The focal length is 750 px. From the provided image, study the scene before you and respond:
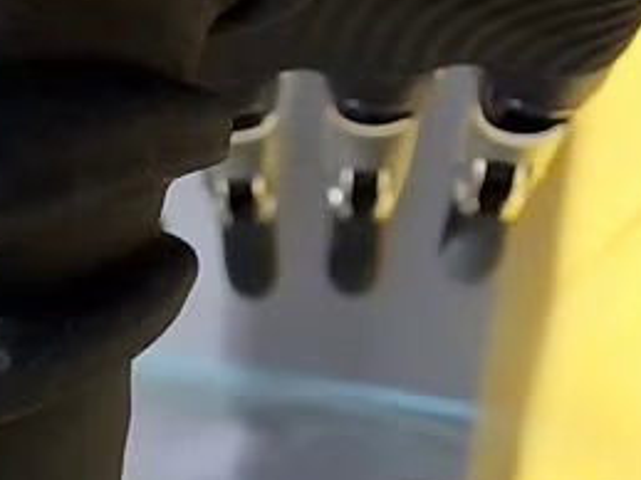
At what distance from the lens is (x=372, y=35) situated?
94mm

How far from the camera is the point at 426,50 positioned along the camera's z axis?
9.8 cm

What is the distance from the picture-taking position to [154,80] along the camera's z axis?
0.200 ft

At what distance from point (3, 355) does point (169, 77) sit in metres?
0.026

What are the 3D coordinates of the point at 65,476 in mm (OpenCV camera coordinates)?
(-23, 21, 63)

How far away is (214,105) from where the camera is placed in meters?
0.069

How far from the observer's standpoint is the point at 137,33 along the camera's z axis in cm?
5.8

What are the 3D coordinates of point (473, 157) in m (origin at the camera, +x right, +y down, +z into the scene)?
(0.029, -0.015, 0.150)

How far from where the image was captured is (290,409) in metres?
0.854

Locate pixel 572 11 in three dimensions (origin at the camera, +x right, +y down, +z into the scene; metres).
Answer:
(0.028, -0.025, 0.094)

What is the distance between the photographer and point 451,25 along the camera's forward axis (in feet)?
0.310

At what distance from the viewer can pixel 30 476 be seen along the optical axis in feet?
0.197

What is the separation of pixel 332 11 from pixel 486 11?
1.8 cm

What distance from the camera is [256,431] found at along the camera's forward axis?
0.847 metres

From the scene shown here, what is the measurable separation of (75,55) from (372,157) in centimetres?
10.4
